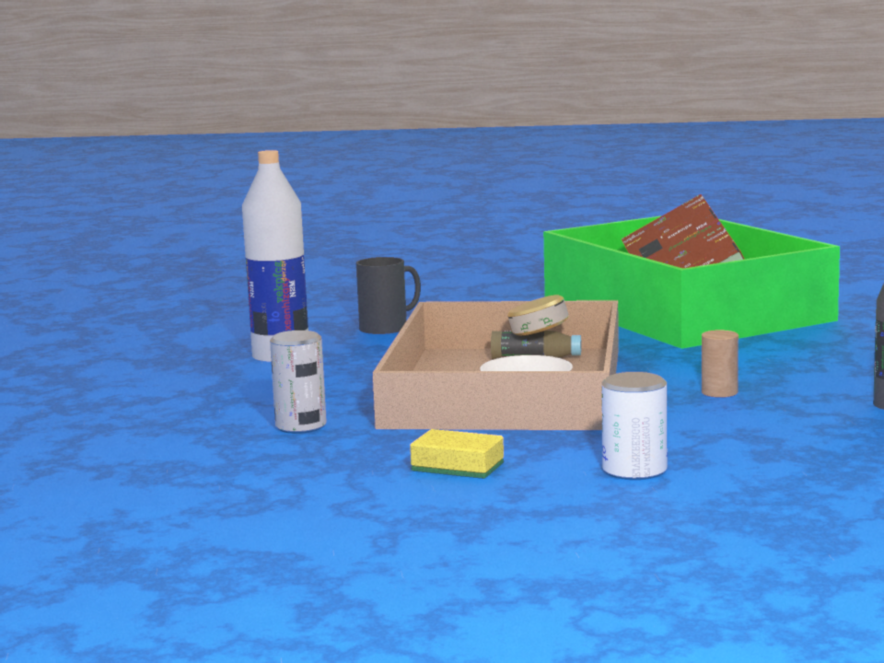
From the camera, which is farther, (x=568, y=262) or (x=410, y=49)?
(x=410, y=49)

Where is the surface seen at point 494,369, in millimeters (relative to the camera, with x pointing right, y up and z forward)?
(73, -53, 2195)

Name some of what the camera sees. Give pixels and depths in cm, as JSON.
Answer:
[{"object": "can", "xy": [297, 381], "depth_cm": 199.1}]

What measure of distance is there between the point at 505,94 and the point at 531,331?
304.3cm

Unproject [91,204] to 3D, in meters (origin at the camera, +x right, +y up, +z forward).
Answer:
(-0.873, 0.316, 3.913)

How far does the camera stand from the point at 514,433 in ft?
6.50

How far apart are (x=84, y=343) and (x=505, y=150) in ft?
7.54

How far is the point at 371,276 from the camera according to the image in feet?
8.16

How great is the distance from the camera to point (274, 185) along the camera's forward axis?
7.613 ft

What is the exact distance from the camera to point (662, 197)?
12.127ft

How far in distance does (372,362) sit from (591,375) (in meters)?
0.48

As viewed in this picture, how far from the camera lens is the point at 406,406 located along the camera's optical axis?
2.01m

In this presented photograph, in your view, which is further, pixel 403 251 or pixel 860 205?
pixel 860 205

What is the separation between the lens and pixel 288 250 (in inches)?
91.86

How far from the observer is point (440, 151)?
15.271 ft

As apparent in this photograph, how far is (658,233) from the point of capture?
8.492 ft

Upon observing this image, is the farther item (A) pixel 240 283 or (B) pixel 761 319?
(A) pixel 240 283

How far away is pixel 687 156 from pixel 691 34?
0.85m
